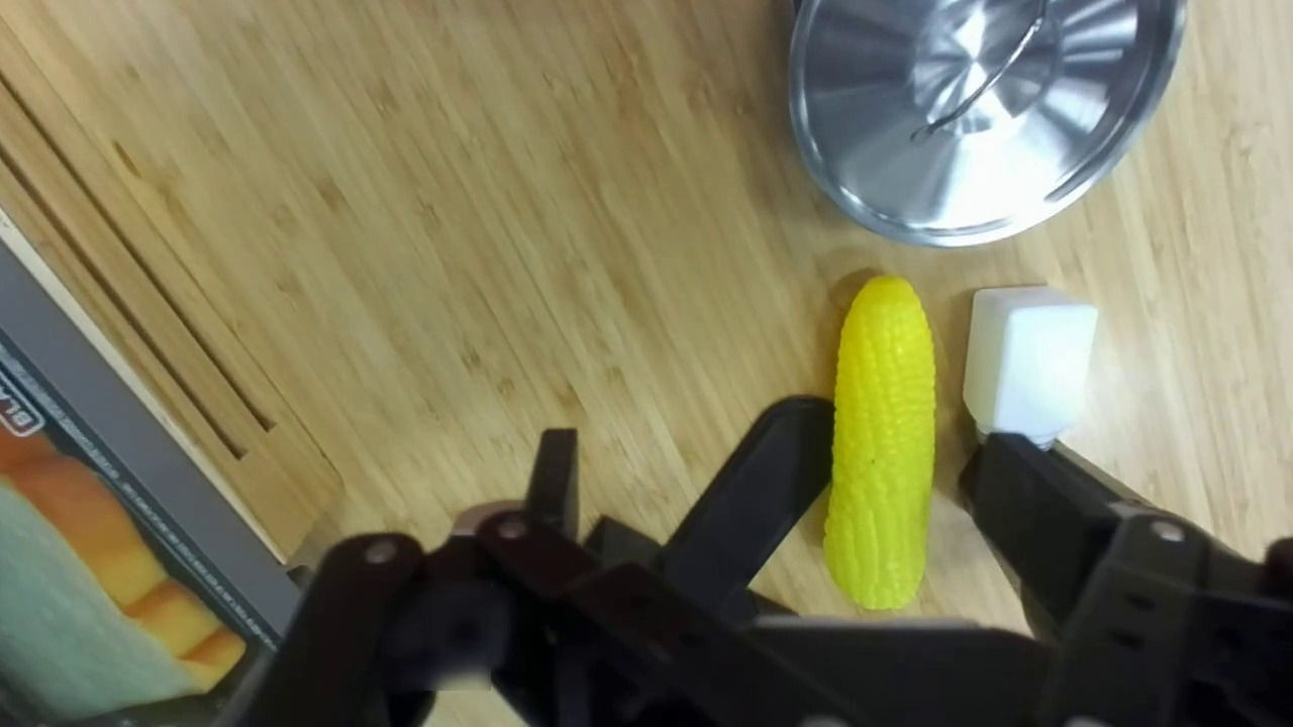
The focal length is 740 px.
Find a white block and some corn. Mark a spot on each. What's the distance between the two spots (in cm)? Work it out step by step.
White block: pixel (1030, 324), depth ≈ 29.9 cm
Corn: pixel (882, 473), depth ≈ 32.1 cm
Gap across the image ≈ 8.2 cm
Depth gap = 32.1 - 29.9 = 2.2 cm
Total distance = √(gap across the image² + depth gap²) = √(8.2² + 2.2²) = 8.5 cm
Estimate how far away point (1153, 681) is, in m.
0.079
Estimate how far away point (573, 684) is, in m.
0.097
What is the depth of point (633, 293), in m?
0.330
